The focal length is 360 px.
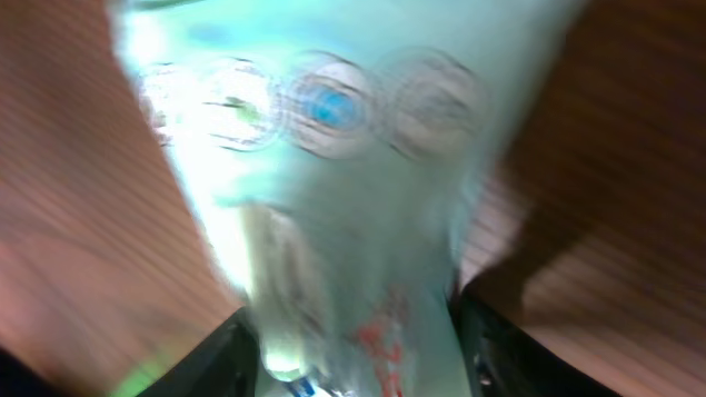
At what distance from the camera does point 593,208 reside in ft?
0.244

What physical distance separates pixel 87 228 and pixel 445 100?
15.8 centimetres

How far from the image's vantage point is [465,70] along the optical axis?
6.7 cm

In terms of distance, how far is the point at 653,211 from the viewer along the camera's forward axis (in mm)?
71

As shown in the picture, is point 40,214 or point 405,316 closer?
point 405,316

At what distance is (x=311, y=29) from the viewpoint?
69 mm

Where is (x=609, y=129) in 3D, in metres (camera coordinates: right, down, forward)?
(0.048, -0.013, 0.067)

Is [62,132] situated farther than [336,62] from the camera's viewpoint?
Yes

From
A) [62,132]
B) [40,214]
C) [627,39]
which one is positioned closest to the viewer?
[627,39]

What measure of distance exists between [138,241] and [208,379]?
0.099 metres

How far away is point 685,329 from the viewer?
7.8 cm

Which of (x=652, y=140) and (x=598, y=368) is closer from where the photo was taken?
(x=652, y=140)

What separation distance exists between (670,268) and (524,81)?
5.0 cm

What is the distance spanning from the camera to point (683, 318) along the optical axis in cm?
7.7

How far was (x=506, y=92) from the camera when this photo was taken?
67mm

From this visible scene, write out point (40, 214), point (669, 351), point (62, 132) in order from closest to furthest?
point (669, 351) → point (62, 132) → point (40, 214)

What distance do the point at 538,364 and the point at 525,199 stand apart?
0.033 metres

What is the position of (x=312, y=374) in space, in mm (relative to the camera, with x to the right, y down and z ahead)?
(-9, 38, 78)

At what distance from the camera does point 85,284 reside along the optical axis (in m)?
0.175

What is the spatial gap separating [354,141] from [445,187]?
0.073ft

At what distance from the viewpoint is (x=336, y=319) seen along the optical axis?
7.9 centimetres

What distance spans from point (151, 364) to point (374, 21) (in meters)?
0.201

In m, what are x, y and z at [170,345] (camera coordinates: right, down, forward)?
(-0.086, 0.070, 0.169)
